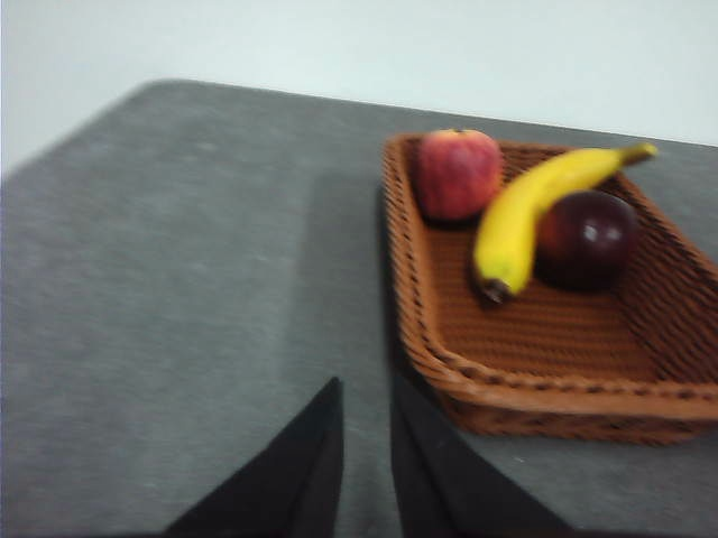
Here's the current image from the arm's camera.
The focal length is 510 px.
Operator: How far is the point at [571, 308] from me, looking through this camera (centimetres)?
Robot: 34.1
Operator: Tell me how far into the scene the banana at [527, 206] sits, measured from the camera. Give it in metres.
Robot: 0.367
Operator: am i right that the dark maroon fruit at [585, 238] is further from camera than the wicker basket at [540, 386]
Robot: yes
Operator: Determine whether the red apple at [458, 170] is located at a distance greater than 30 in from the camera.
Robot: no
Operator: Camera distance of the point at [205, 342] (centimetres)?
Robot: 28.9
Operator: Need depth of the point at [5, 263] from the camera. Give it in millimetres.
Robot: 326
